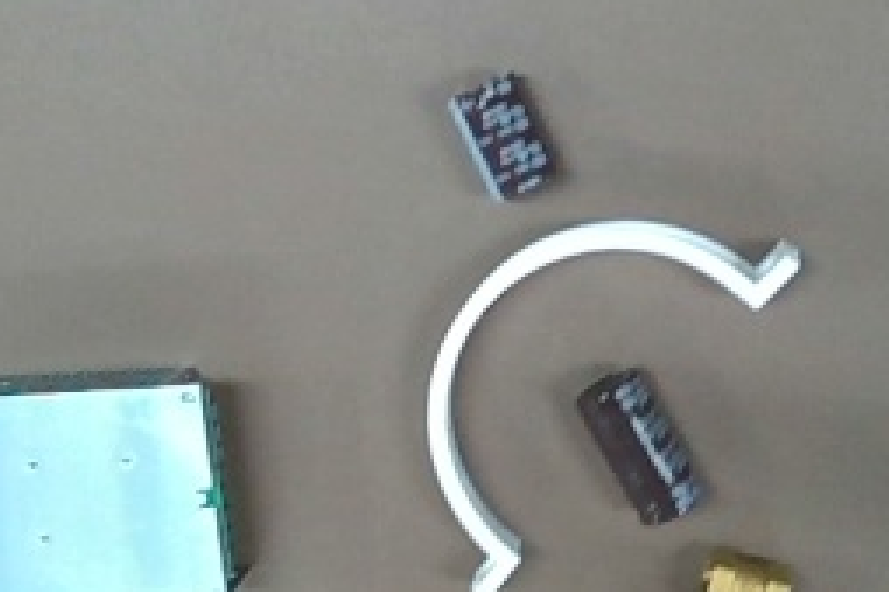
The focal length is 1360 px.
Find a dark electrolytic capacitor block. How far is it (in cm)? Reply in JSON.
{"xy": [621, 408], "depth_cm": 56.2}
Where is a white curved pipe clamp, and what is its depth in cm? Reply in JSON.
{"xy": [754, 285], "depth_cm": 55.1}
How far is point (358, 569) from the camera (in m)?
0.614
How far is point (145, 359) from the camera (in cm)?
60.6
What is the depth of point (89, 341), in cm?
60.7
